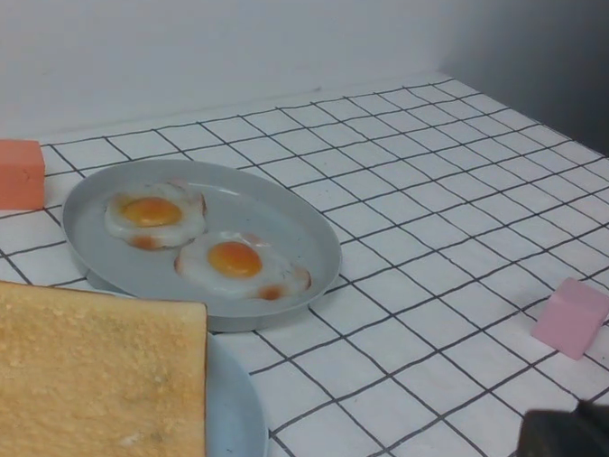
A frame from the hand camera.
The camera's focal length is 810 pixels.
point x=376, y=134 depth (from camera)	34.9 inches.
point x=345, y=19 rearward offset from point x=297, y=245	9.3 inches.
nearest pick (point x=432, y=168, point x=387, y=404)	Point x=387, y=404.
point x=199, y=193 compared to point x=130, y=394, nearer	Point x=130, y=394.
